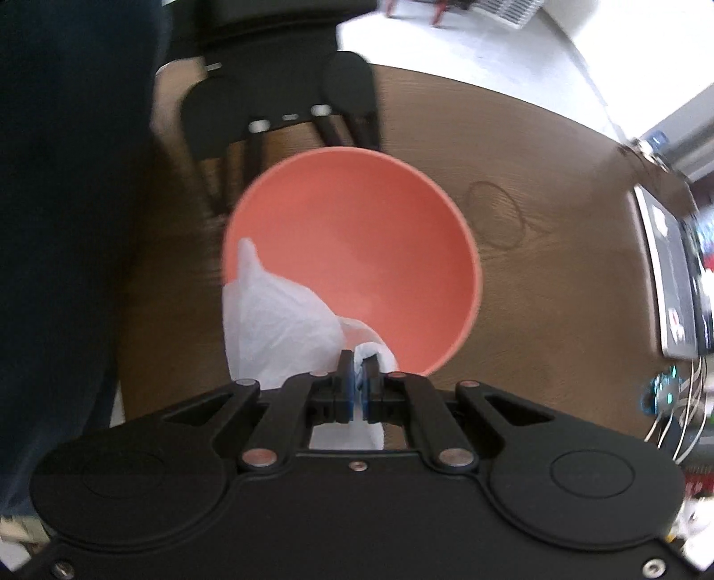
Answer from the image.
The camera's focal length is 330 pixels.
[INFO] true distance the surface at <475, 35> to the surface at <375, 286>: 100.1 in
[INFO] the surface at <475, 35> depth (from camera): 71.8 in
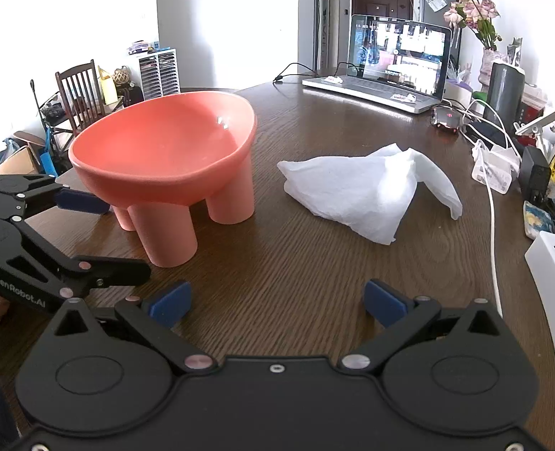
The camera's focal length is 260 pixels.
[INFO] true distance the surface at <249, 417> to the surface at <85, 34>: 124.8 in
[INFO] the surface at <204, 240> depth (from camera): 7.6 in
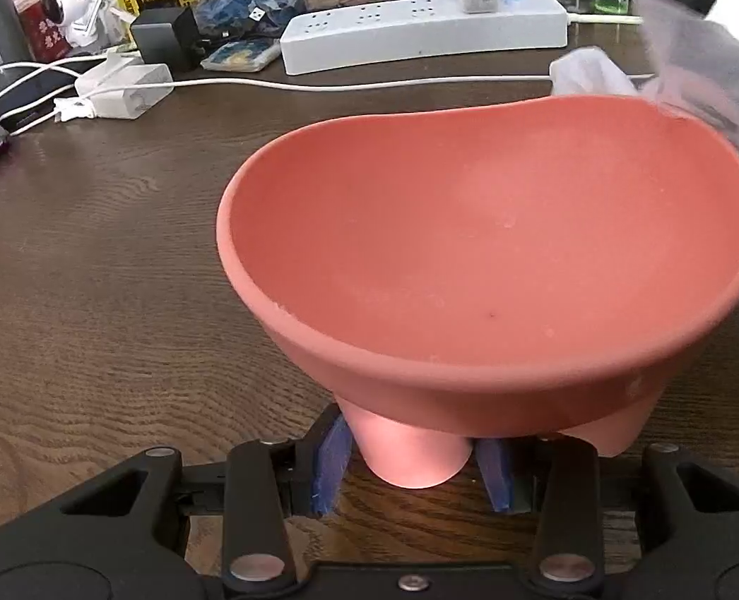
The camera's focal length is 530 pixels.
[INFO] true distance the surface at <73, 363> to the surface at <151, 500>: 6.9 in
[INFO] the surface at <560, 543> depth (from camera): 2.5 in
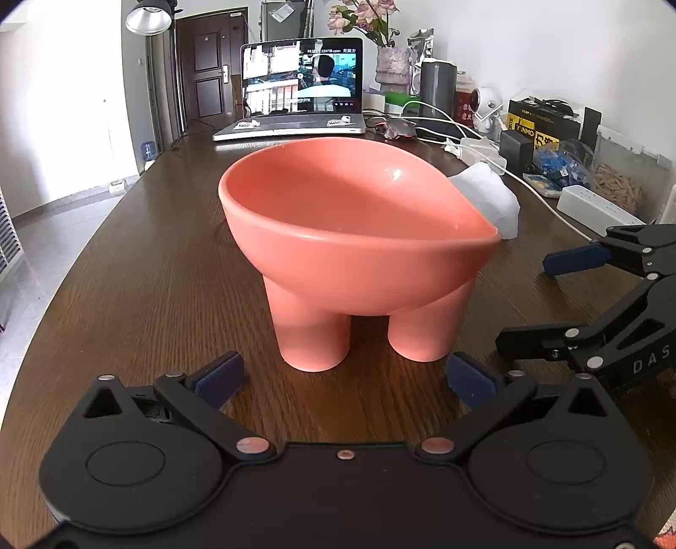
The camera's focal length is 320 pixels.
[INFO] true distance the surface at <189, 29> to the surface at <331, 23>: 144.0 in
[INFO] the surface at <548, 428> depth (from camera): 2.2 in
